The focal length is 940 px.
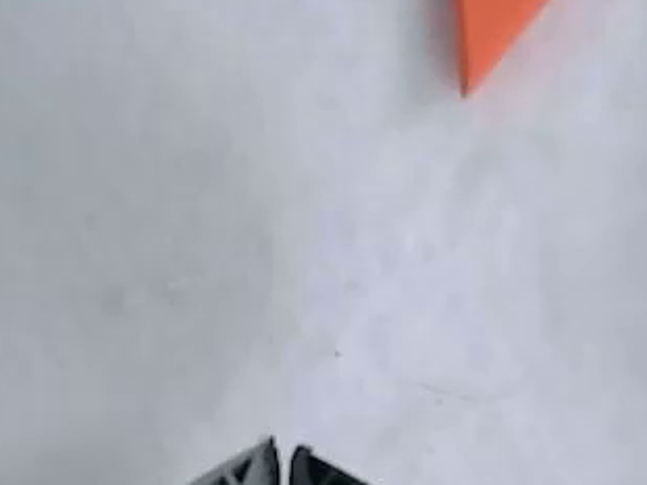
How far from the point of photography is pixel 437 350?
0.488 feet

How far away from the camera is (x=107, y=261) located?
154 mm

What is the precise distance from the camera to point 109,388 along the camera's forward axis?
0.503 ft

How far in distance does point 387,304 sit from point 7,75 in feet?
0.236

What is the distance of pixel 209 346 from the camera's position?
15.2cm

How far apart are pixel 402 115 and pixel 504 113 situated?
1.6 centimetres

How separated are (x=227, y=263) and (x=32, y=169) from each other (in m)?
0.036

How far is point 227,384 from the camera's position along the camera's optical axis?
0.152m

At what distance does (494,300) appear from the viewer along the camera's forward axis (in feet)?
0.486

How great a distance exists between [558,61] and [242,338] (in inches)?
2.60

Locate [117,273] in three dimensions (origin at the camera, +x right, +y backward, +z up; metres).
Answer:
(-0.034, -0.154, -0.005)

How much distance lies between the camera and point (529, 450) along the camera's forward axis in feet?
0.483

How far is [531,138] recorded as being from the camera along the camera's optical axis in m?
0.148

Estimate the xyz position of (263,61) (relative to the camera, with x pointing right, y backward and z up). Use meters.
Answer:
(-0.010, -0.152, 0.029)

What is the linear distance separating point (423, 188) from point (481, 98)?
0.017 m

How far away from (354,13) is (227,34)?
20 millimetres

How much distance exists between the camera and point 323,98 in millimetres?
151

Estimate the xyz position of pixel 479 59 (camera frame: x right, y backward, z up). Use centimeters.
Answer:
(2.3, -14.1, 2.7)
